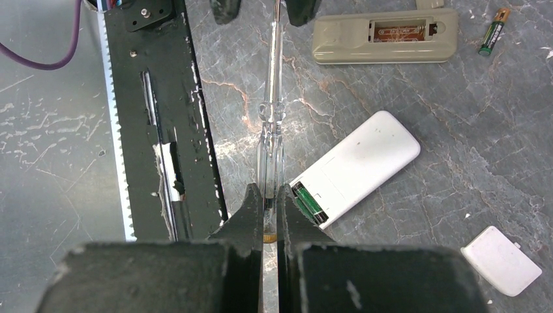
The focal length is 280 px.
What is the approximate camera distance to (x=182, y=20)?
0.35 m

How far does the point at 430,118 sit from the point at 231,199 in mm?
214

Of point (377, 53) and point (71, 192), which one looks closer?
point (377, 53)

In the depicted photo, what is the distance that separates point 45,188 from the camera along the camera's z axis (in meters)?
0.37

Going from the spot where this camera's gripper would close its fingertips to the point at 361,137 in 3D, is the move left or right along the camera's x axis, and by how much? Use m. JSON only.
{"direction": "right", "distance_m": 0.082}

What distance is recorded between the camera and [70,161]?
0.37m

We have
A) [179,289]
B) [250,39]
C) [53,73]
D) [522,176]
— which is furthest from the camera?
[53,73]

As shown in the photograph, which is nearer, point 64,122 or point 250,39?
point 250,39

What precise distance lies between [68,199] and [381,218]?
37.8 centimetres

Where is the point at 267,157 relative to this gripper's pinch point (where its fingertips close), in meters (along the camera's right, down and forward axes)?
(-0.002, -0.017, -0.009)

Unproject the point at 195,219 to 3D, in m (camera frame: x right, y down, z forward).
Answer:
(-0.089, 0.069, 0.314)

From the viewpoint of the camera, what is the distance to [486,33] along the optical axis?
0.844 feet

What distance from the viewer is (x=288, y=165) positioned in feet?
0.97

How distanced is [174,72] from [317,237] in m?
0.32

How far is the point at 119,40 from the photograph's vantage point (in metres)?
0.37

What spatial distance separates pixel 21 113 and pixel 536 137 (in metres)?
0.61

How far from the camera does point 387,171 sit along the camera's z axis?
25.3cm

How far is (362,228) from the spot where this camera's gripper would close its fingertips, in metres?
0.15

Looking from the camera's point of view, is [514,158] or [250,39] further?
[250,39]

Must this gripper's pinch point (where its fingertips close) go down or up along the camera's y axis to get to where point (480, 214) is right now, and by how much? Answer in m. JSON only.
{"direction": "down", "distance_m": 0.034}

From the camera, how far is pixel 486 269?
23.4 cm

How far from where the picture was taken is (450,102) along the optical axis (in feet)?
0.86

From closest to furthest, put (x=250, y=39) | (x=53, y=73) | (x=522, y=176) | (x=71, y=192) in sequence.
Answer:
(x=522, y=176)
(x=250, y=39)
(x=71, y=192)
(x=53, y=73)

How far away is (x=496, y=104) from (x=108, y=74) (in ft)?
1.44

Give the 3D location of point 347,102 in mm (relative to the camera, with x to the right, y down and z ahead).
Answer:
(73, -56, 287)

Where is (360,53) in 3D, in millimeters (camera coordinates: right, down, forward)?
(83, -100, 271)

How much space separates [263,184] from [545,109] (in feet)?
0.88
